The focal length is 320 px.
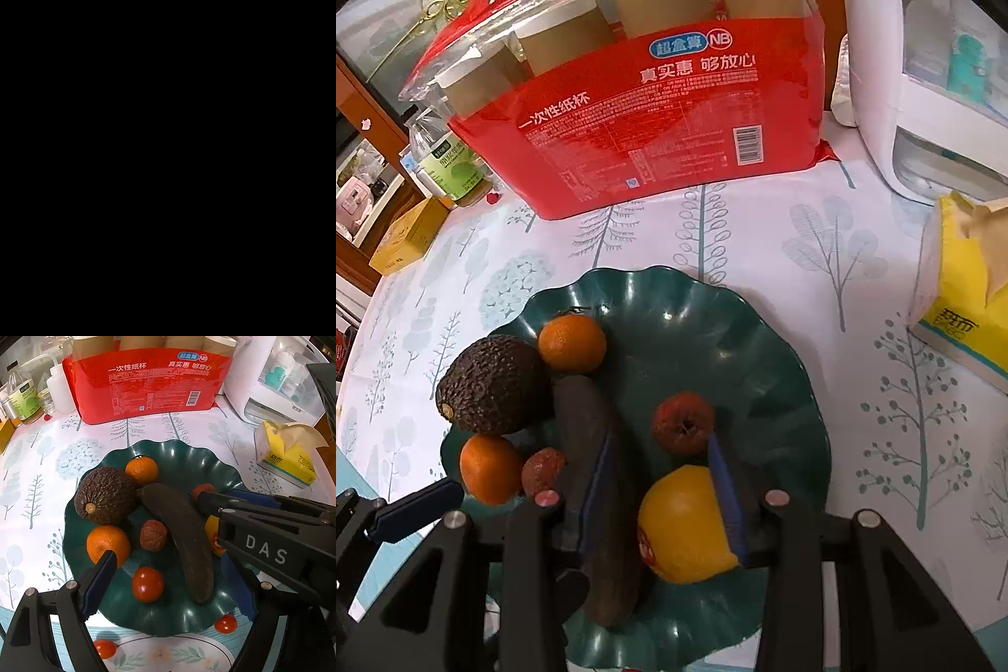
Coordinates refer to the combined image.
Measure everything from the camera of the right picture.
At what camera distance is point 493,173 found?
0.334 m

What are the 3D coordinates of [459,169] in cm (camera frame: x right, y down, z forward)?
(-29.2, -24.0, 32.2)

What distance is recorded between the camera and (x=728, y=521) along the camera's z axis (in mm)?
77

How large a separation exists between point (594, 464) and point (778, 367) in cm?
9.7

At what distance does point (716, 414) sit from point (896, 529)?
0.410 ft

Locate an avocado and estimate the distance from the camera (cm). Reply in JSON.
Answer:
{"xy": [491, 385], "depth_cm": 14.4}

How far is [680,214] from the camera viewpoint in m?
0.243

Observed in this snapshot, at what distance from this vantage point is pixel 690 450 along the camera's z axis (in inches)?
5.47

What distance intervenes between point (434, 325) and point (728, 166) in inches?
13.24

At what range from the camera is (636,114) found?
0.178 meters

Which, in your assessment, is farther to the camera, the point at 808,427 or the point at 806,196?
the point at 806,196

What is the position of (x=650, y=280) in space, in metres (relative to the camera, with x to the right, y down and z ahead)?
(-0.012, -0.033, 0.188)

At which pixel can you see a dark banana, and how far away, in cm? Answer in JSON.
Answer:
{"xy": [585, 411], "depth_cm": 14.8}

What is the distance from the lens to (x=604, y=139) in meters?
0.195

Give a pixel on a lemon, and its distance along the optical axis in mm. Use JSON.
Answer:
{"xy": [684, 522], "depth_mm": 102}

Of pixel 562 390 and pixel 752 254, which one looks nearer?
pixel 562 390

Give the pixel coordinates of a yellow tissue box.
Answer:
[994, 321]

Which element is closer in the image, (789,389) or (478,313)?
(789,389)

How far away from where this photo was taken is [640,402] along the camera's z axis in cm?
17.5

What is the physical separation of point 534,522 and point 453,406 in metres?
0.113

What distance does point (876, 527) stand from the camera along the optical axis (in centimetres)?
5.8

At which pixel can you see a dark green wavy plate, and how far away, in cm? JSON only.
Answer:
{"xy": [762, 362], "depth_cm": 15.3}
